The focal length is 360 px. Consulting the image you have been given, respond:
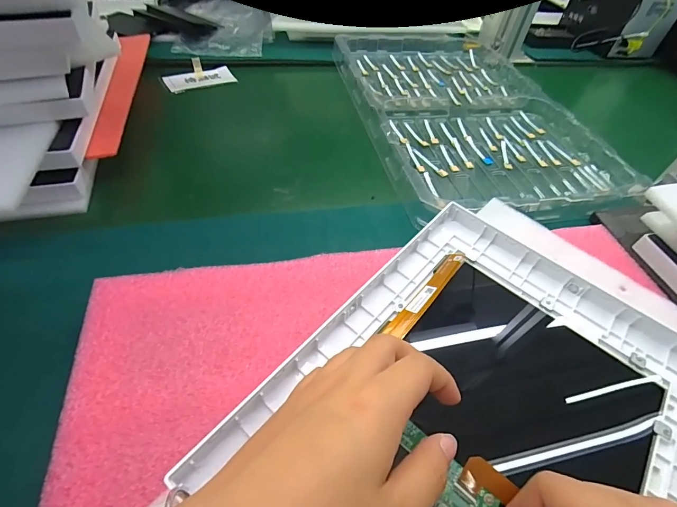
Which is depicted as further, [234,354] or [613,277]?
[613,277]

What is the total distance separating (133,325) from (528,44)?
2.886ft

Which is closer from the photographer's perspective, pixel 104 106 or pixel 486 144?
pixel 104 106

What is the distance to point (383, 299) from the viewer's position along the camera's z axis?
0.924ft

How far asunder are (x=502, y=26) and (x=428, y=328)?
2.150 ft

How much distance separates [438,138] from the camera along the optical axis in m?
0.50

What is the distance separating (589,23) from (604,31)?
8.5cm

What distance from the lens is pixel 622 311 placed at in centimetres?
28.5

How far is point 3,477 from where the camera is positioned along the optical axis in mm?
261

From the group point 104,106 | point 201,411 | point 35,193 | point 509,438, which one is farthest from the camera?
point 509,438

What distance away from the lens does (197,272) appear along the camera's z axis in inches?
11.83

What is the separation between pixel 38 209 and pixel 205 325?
7.28 inches

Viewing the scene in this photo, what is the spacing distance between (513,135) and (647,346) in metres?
0.34

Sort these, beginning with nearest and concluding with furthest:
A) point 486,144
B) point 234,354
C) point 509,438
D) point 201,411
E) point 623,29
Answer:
point 201,411
point 234,354
point 486,144
point 623,29
point 509,438

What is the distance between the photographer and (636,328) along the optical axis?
0.927ft

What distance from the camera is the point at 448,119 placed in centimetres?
53.4

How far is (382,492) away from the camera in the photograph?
132mm

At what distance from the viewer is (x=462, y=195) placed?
425 millimetres

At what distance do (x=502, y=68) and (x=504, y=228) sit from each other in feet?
1.47

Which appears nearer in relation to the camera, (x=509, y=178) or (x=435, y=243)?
(x=435, y=243)

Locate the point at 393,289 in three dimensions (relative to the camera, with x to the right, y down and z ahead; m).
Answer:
(0.045, 0.029, 0.288)

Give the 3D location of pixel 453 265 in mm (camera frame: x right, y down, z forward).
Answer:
(95, 10, 295)

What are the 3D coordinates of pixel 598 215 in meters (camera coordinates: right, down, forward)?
(0.299, -0.043, 0.410)
